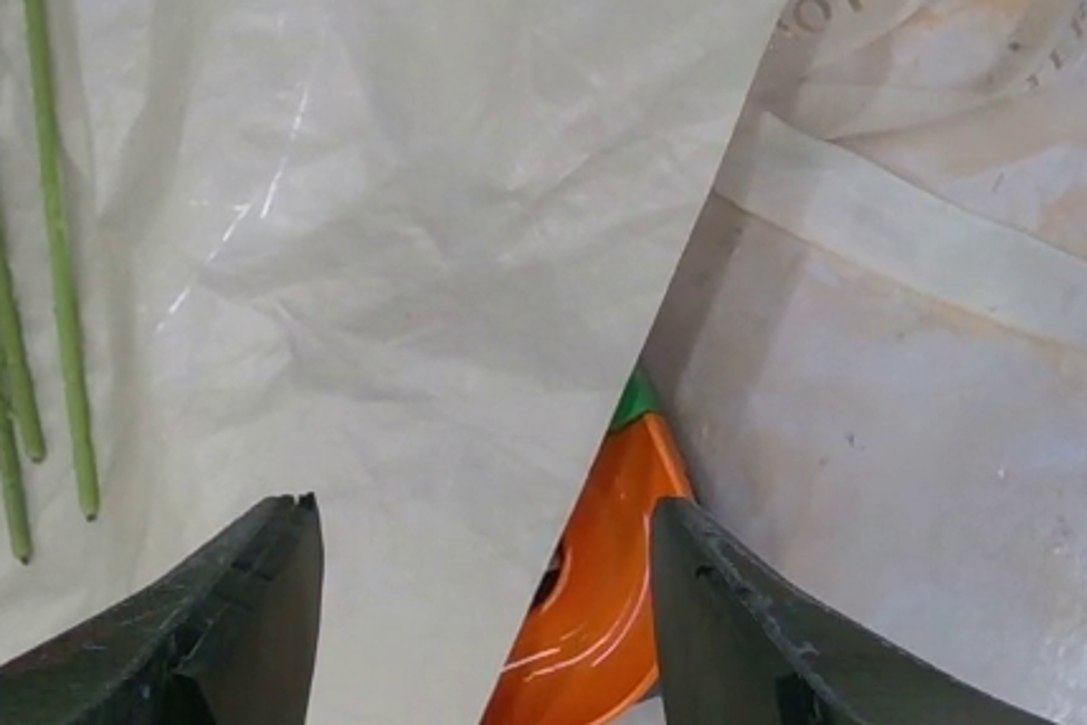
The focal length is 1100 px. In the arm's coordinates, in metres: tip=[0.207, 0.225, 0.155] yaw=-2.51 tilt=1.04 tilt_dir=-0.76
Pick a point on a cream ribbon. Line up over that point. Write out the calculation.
Cream ribbon: at (807, 183)
Spot straight below the gripper: (630, 523)
Error right in the picture: about 0.044 m
Error up in the picture: about 0.087 m
Picture right, in the arm's axes = (cos(yaw), sin(yaw)) = (cos(-2.51), sin(-2.51)) = (-0.807, -0.590)
Picture up, in the arm's axes = (-sin(yaw), cos(yaw)) = (0.590, -0.807)
Move = error right * picture right + error up * picture up = 0.044 * (-0.807, -0.590) + 0.087 * (0.590, -0.807) = (0.016, -0.096) m
Goal = tip + move = (0.207, 0.225) + (0.016, -0.096) = (0.223, 0.129) m
Length of the move = sqrt(0.016^2 + (-0.096)^2) = 0.097 m
Lined up before the move (within 0.02 m)? 0.097 >= 0.02, so no
